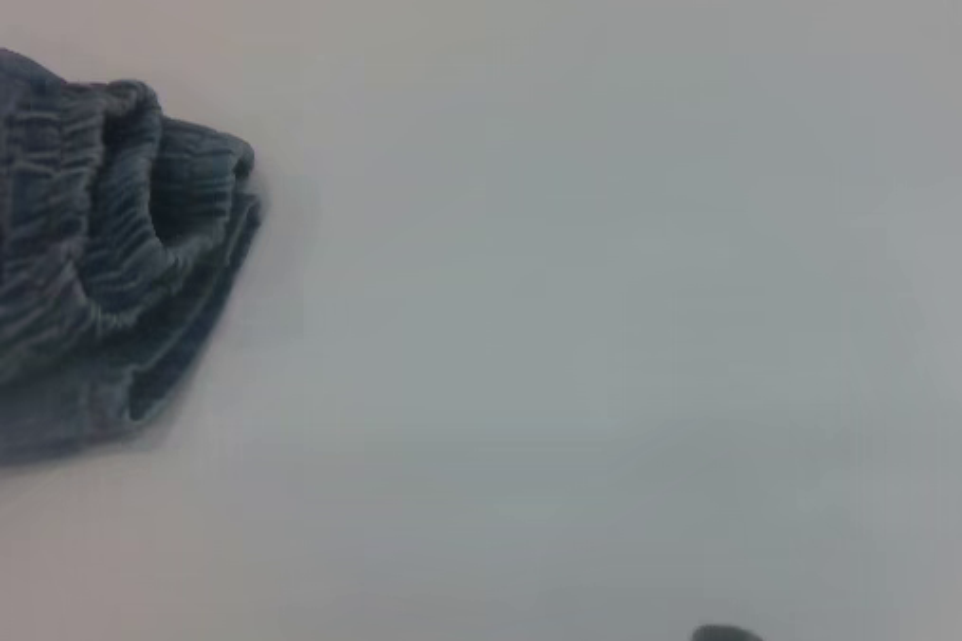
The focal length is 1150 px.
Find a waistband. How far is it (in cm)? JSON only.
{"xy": [93, 217], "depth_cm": 44.3}
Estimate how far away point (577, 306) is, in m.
0.499
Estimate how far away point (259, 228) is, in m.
0.520
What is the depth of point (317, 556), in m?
0.436
